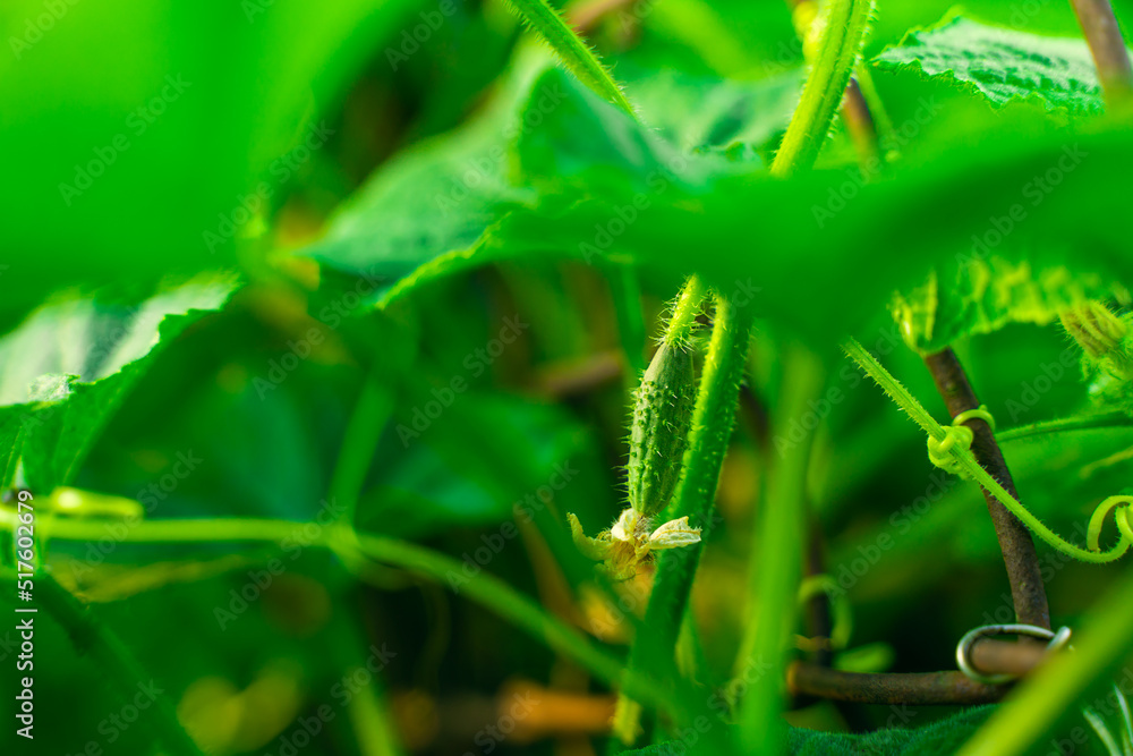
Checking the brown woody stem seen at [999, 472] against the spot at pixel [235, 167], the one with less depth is the brown woody stem seen at [999, 472].
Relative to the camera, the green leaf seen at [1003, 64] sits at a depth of 287 mm.
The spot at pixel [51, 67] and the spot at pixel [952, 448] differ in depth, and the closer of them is the spot at pixel [952, 448].
